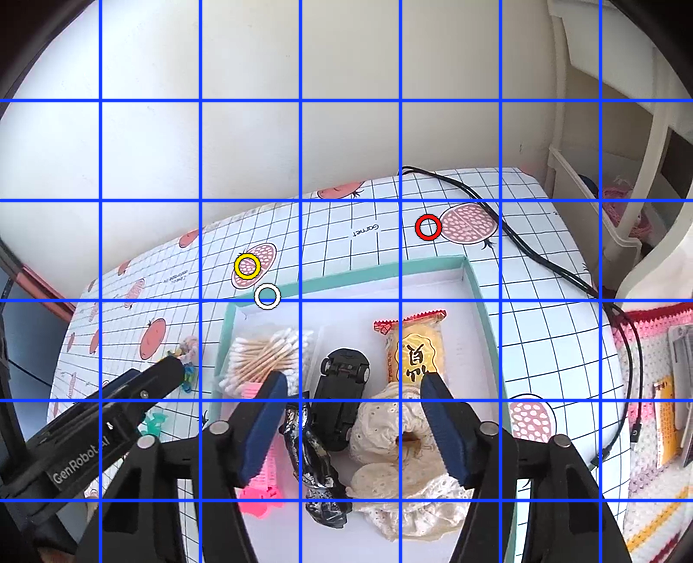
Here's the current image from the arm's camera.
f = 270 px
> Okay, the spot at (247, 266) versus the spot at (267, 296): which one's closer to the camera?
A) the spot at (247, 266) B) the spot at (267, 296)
B)
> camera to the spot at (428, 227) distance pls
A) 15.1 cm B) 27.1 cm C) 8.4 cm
B)
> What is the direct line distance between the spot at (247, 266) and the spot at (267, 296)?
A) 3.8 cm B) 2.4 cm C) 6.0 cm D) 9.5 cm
D)
